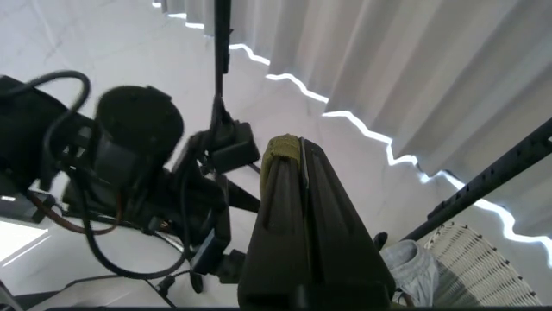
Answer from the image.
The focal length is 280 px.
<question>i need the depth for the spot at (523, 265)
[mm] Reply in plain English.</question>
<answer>About 1139mm.</answer>
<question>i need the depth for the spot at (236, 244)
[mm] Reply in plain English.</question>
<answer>About 1008mm.</answer>
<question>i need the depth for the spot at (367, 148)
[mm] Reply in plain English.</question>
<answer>About 1411mm.</answer>
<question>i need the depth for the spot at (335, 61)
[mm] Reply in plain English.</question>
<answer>About 1400mm.</answer>
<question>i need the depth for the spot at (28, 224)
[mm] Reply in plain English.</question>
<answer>About 938mm.</answer>
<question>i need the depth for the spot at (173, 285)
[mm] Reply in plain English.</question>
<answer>About 878mm.</answer>
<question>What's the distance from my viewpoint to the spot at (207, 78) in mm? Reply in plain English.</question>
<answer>1542mm or so.</answer>
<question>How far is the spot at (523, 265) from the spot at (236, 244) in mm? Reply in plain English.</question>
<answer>It comes to 1181mm.</answer>
